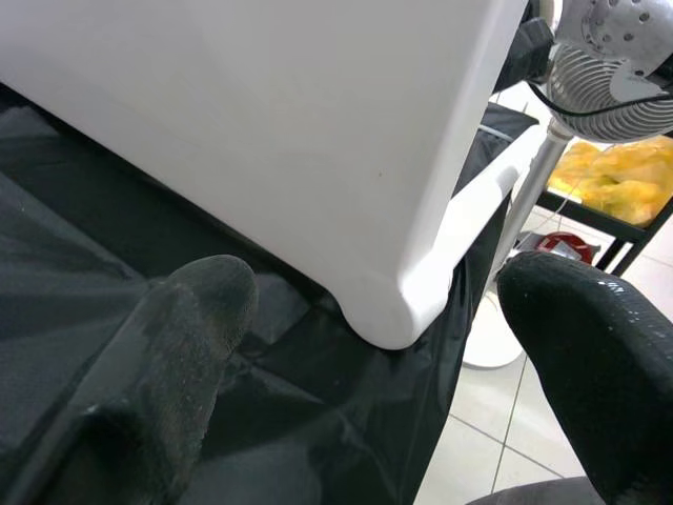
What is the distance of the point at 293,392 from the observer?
0.227 metres

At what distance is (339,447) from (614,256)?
85.9 centimetres

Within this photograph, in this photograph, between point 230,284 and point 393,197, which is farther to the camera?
point 393,197

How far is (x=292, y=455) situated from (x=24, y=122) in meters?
0.362

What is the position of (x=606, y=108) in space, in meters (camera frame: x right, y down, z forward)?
(0.259, -0.140, 0.415)

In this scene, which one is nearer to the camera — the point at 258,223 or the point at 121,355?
the point at 121,355

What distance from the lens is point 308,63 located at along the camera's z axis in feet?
0.603

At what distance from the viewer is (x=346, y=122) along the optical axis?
7.45 inches

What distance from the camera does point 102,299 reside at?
249mm

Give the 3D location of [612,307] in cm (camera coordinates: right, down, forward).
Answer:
(4.4, 0.9, 6.9)

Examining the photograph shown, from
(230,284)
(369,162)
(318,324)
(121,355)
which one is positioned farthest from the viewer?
(318,324)

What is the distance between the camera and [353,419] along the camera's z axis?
0.224m

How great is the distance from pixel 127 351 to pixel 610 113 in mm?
520

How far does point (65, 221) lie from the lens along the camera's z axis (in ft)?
0.964

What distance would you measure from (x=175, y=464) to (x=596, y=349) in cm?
7.1

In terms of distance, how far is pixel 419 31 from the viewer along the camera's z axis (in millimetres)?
157

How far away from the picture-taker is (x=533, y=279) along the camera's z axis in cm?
8.8

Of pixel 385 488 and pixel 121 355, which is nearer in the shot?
pixel 121 355

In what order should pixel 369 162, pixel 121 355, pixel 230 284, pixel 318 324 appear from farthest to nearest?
pixel 318 324 → pixel 369 162 → pixel 230 284 → pixel 121 355

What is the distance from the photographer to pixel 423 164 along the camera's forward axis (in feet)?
0.593

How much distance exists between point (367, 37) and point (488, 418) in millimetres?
907

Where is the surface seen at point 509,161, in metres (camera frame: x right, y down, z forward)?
(0.166, -0.089, 0.421)

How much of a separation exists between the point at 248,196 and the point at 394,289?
0.320 ft
